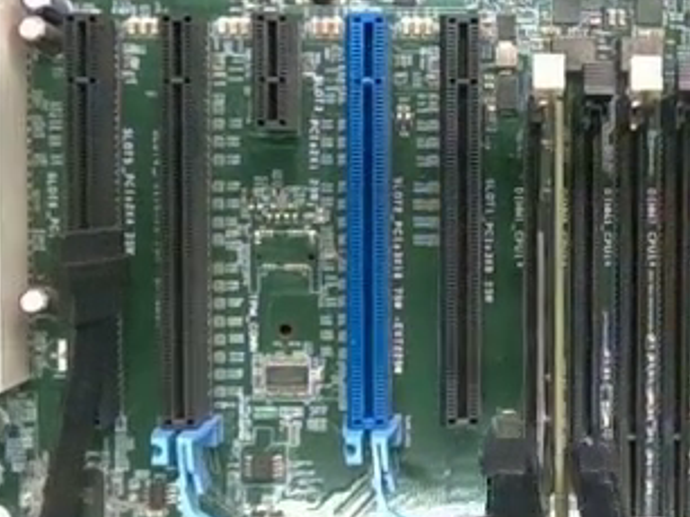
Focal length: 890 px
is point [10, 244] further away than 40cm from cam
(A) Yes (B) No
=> (B) No
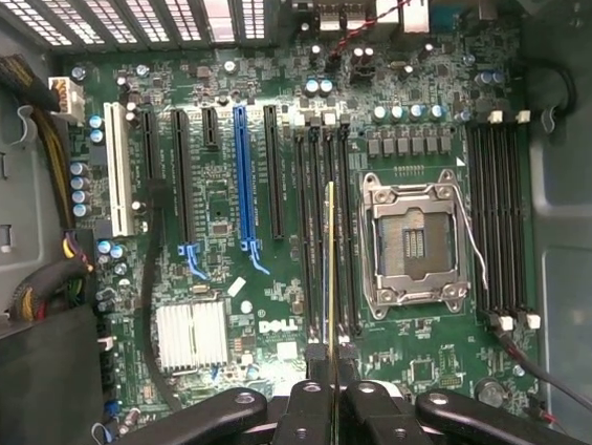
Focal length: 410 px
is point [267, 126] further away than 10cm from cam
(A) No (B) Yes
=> (B) Yes
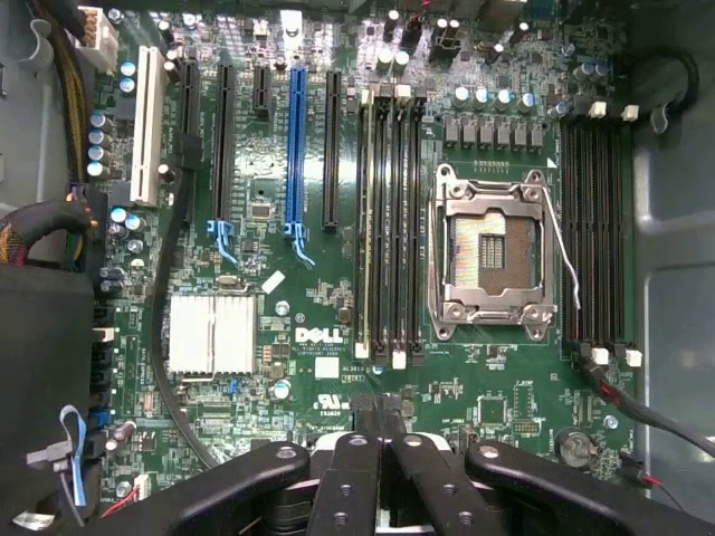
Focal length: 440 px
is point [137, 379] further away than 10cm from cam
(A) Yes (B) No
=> (A) Yes
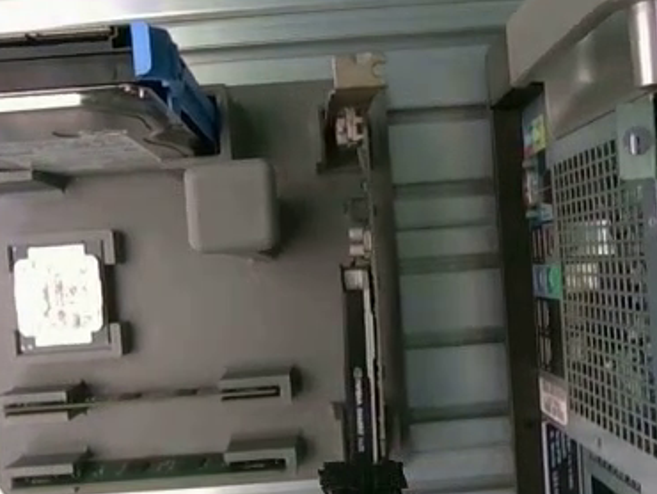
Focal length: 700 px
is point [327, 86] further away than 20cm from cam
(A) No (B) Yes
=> (B) Yes
